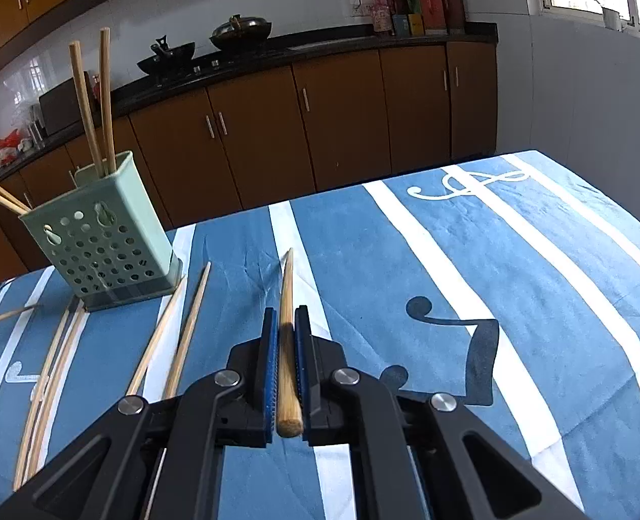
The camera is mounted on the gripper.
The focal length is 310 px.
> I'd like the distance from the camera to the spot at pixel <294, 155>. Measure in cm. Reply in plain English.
The range from the camera to the spot at pixel <294, 155> is 141.9 cm.
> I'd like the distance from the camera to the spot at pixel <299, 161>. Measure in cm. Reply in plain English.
The range from the camera to the spot at pixel <299, 161> is 144.5 cm.
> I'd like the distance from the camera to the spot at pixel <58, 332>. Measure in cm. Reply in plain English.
The range from the camera to the spot at pixel <58, 332> is 26.4 cm.
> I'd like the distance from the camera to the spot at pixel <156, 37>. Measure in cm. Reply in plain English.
The range from the camera to the spot at pixel <156, 37> is 129.0 cm.
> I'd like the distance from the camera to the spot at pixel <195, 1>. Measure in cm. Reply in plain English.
The range from the camera to the spot at pixel <195, 1> is 122.3 cm.
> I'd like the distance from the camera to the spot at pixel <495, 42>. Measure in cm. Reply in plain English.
The range from the camera to the spot at pixel <495, 42> is 120.6 cm.
